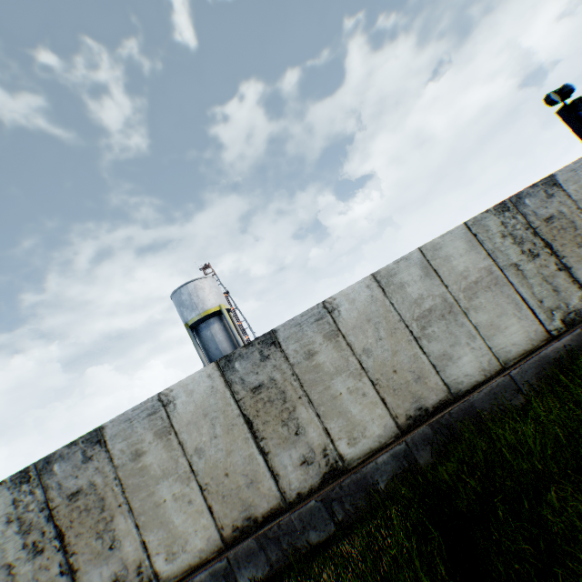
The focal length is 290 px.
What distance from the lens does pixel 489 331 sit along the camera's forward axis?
5906 millimetres

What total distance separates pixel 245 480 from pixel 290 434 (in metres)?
1.12

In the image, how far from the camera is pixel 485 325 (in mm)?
5934

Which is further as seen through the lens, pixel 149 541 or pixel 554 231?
pixel 554 231

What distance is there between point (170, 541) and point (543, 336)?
26.3 feet

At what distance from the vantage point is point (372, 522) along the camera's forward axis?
458 centimetres

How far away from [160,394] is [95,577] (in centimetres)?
306

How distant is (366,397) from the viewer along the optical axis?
18.4ft

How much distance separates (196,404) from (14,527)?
3.67 m

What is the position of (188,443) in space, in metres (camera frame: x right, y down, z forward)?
(-1.90, 2.84, 5.42)

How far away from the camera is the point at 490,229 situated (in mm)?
6414

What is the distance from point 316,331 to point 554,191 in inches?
249

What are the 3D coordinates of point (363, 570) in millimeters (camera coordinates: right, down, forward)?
(936, 3620, 3768)

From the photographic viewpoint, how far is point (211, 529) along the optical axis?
5.10m

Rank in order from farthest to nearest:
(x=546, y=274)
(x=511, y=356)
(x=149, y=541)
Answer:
(x=546, y=274)
(x=511, y=356)
(x=149, y=541)

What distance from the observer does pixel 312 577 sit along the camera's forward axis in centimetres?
458

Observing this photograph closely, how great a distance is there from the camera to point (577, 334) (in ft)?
19.2

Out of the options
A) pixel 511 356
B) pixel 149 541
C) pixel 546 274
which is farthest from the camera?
pixel 546 274

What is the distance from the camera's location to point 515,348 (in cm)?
583

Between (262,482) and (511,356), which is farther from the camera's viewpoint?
(511,356)

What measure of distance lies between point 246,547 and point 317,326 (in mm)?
4039

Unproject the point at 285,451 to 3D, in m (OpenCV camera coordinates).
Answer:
(-0.11, 2.97, 5.39)
